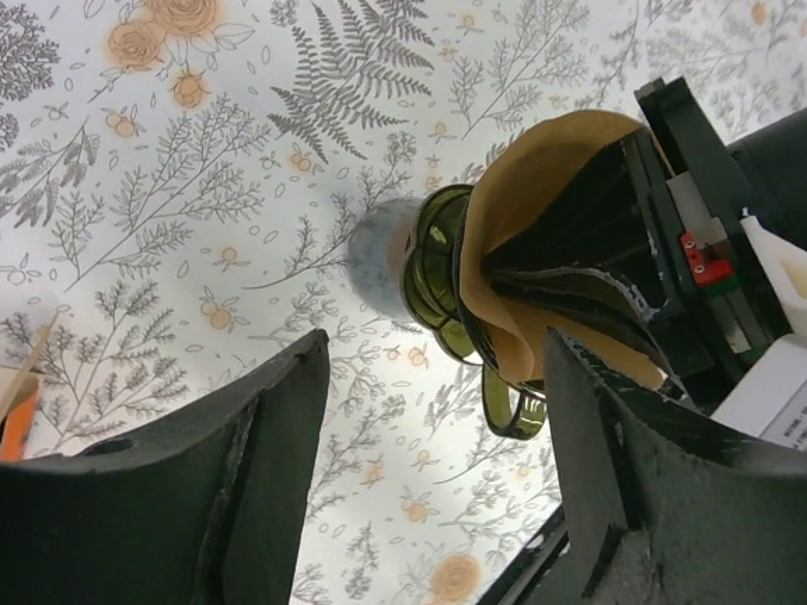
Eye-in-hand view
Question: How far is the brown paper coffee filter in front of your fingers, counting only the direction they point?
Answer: Around 8.3 cm forward.

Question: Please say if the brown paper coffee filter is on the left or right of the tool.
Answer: Right.

